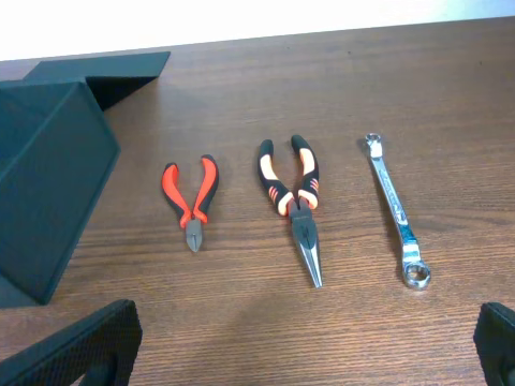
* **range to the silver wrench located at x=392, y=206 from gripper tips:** 20.9 centimeters
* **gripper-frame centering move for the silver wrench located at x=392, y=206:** right: 7.0 centimeters, then down: 6.0 centimeters
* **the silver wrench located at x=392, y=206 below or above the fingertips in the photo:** above
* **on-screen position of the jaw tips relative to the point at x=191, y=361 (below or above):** above
